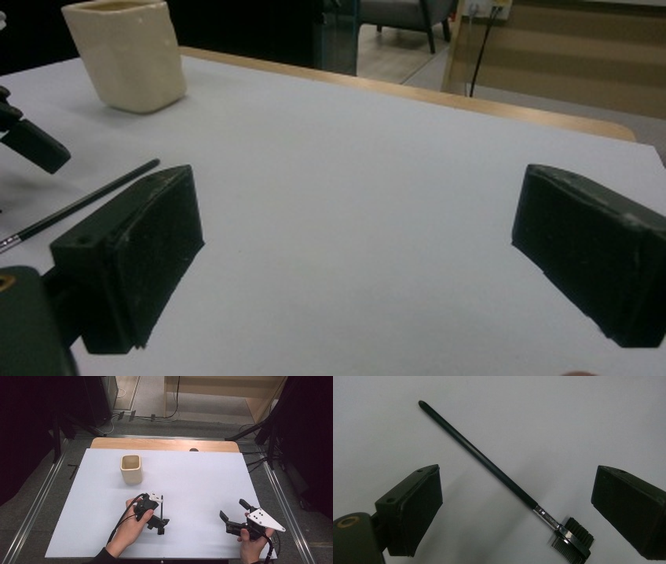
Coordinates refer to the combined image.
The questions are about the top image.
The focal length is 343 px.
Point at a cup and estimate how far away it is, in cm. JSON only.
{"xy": [125, 50], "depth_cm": 34.6}
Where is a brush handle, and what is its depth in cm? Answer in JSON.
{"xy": [87, 201], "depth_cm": 26.2}
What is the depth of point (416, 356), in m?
0.168
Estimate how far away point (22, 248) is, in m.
0.226
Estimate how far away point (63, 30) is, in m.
1.047
